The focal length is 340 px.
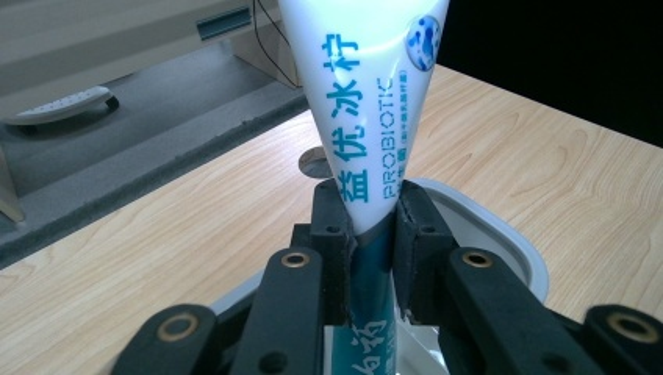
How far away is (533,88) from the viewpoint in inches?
42.68

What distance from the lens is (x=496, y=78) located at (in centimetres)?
117.6

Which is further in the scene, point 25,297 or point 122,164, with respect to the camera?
point 122,164

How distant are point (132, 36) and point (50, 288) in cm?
106.0

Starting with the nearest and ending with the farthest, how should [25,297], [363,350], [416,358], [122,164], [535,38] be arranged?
[363,350], [416,358], [25,297], [535,38], [122,164]

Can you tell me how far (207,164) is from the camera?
0.348 metres

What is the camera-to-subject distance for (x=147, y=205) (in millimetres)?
313

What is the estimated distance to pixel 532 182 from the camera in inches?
12.14

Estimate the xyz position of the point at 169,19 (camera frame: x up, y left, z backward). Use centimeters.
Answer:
(55.5, 53.4, -111.0)

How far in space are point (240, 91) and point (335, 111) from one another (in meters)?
1.648

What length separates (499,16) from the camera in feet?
3.486

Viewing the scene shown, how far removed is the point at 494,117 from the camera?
0.379 m

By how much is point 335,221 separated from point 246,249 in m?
0.209

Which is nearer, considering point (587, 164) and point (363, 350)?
point (363, 350)

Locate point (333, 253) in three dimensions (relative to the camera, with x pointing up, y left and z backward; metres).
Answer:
(-0.015, 0.000, -0.078)

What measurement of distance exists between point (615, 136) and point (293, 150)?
333 mm

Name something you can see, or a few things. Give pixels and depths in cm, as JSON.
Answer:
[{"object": "white cup-like container", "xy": [501, 235], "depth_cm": 14.1}]

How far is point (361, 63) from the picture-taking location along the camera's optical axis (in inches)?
3.03
